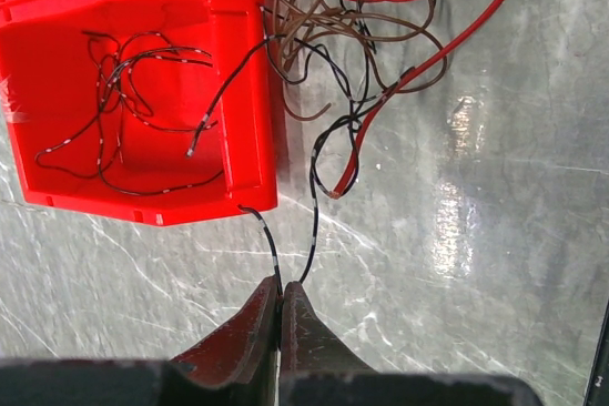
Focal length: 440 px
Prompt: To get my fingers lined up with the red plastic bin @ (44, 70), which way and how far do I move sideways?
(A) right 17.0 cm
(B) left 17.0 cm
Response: B

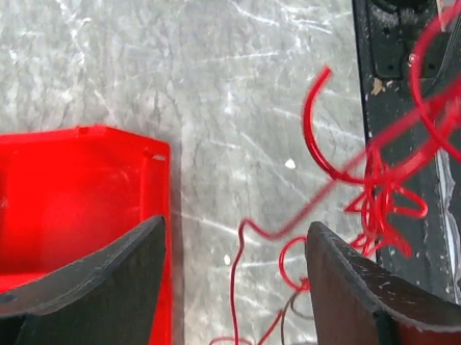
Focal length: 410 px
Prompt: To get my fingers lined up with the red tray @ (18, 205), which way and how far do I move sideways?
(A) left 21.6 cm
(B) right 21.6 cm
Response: A

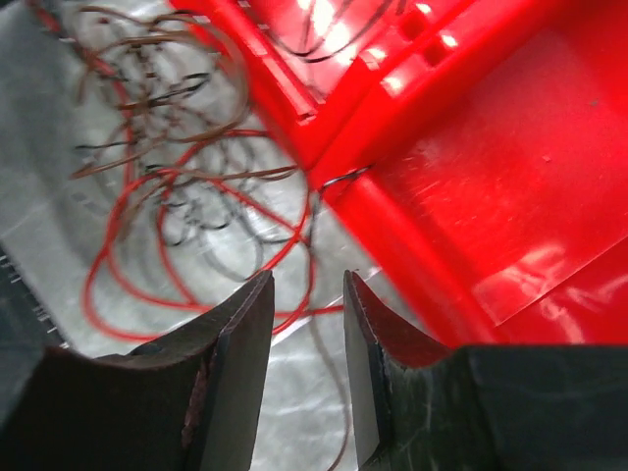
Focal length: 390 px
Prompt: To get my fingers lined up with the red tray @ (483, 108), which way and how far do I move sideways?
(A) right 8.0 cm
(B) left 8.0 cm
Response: A

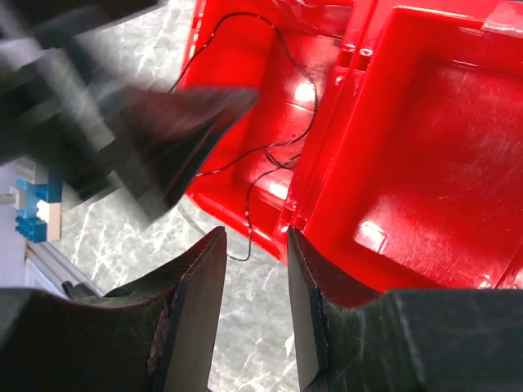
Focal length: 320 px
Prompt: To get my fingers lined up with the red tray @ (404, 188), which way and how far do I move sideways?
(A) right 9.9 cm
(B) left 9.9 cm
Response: A

